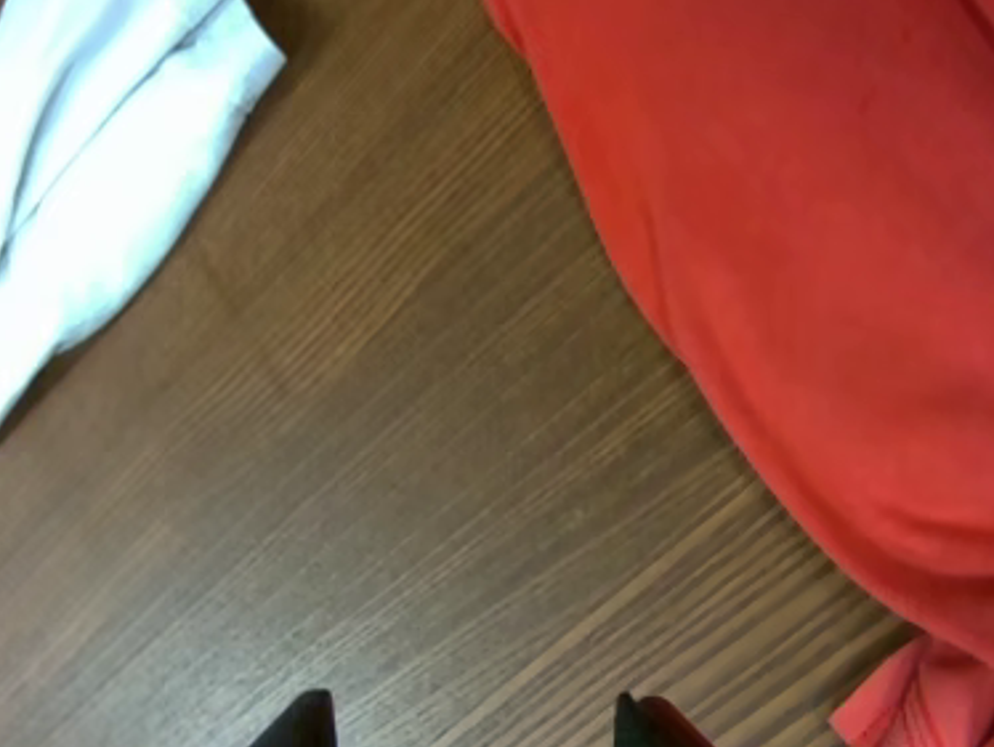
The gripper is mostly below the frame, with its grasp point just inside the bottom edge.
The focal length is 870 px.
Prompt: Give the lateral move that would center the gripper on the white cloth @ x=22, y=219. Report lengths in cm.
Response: 19 cm left

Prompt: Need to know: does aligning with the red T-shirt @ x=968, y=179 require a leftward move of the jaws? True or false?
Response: False

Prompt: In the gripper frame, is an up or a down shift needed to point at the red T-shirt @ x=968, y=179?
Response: Up

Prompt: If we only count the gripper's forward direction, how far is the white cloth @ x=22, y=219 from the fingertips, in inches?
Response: 11 in

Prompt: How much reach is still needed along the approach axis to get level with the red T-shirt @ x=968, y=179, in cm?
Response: 15 cm

